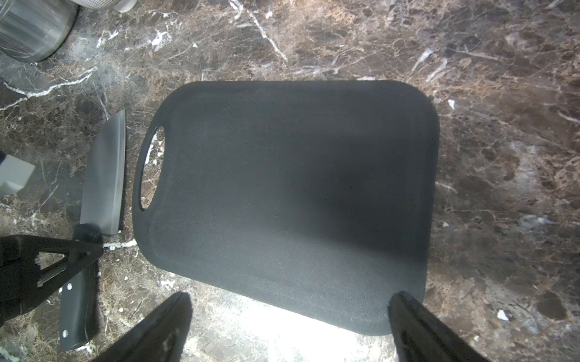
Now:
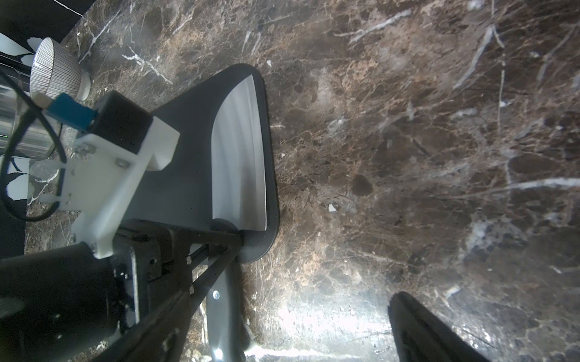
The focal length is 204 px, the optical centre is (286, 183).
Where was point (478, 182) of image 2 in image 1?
out of view
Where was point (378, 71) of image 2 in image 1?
out of view
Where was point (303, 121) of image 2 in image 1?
[486, 196]
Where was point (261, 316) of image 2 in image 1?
out of view
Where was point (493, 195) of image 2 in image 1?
out of view
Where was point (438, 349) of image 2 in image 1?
on the gripper
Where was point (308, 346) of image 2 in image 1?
out of view
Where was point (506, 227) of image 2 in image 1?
out of view
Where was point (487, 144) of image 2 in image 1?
out of view
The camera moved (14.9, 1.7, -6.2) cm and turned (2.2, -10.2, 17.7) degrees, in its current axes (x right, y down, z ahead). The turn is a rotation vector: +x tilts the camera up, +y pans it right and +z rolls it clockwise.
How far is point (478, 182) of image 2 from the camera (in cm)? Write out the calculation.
Match in image 1: out of view, so can't triangulate
Depth ≈ 13.0 cm
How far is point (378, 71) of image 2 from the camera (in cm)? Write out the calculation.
Match in image 1: out of view, so can't triangulate
Depth ≈ 15.9 cm
